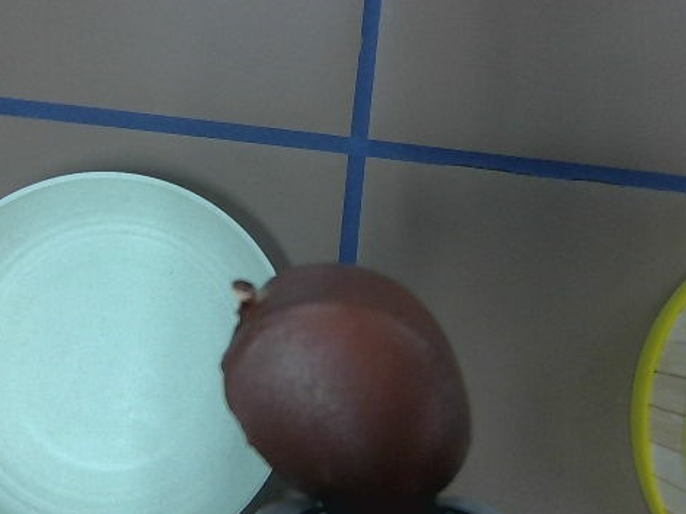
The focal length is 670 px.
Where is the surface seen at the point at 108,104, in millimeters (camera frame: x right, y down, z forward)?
(-131, -85, 368)

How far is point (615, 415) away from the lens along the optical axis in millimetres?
386

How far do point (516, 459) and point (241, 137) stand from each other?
0.769 feet

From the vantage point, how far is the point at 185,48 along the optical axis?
0.37 metres

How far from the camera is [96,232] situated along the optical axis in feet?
1.18

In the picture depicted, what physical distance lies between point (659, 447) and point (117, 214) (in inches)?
12.20

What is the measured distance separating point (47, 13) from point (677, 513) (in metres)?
0.43

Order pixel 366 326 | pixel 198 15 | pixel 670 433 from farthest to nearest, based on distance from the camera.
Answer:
pixel 198 15, pixel 670 433, pixel 366 326

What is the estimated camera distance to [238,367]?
13.3 centimetres

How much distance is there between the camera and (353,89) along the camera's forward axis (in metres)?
0.38

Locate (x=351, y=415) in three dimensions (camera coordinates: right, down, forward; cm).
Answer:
(0.2, 3.0, 13.0)

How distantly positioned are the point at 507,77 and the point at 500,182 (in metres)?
0.06

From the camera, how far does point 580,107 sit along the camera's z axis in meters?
0.39

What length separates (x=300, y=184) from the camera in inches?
14.78

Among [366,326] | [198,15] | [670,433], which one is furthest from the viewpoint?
[198,15]

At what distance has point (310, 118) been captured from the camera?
14.87 inches

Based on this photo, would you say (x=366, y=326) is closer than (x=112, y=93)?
Yes

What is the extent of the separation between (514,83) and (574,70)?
36mm

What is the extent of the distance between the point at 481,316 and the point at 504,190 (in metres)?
0.07

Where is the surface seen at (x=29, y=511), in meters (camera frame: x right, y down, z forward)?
(-0.161, 0.131, 0.347)

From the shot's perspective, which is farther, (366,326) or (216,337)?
(216,337)

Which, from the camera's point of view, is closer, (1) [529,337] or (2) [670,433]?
(2) [670,433]

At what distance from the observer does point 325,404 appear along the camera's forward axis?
130 mm
